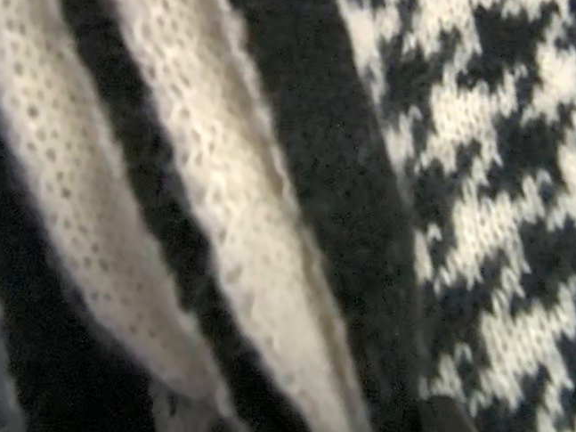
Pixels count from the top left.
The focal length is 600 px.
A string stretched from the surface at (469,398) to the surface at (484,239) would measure 28 mm.
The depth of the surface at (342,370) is 87 mm.
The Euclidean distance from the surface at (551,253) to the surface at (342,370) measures 70 mm.
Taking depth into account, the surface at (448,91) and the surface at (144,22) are 64 mm apart.
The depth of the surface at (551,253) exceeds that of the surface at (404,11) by 27 mm.
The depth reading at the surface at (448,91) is 115 mm.
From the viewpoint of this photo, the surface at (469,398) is 120 mm away.
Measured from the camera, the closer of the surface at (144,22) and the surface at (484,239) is the surface at (144,22).
